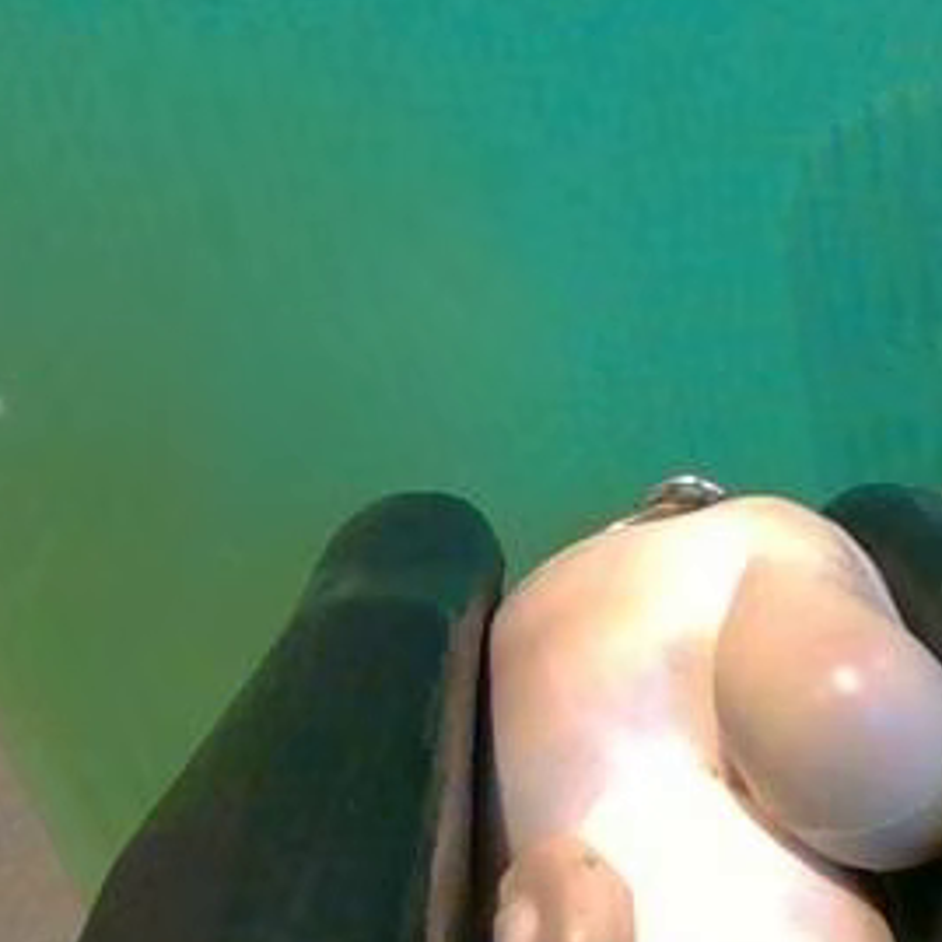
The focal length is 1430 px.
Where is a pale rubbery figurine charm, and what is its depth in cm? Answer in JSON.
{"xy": [726, 733], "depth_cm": 7.4}
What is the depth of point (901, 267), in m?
0.113
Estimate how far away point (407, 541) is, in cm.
9.4
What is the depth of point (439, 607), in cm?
8.0
